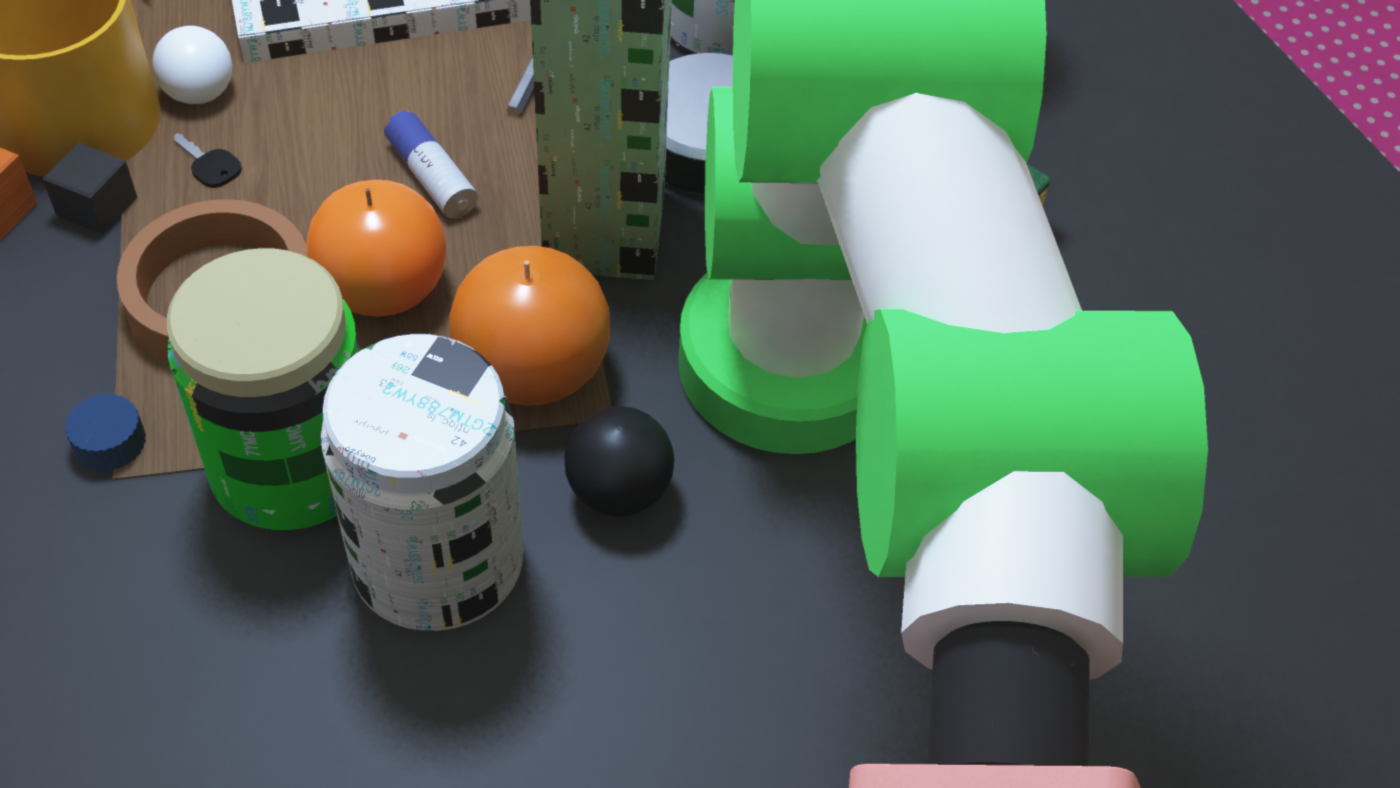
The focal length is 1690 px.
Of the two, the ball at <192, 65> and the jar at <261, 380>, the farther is the ball.
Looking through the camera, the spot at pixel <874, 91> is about 0.531 m away.
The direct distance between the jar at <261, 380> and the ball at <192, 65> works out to 0.301 m.
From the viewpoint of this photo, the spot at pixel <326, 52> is 0.990 m away.
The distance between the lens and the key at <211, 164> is 0.927 m.
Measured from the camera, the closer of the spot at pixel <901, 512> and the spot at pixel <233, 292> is the spot at pixel <901, 512>.
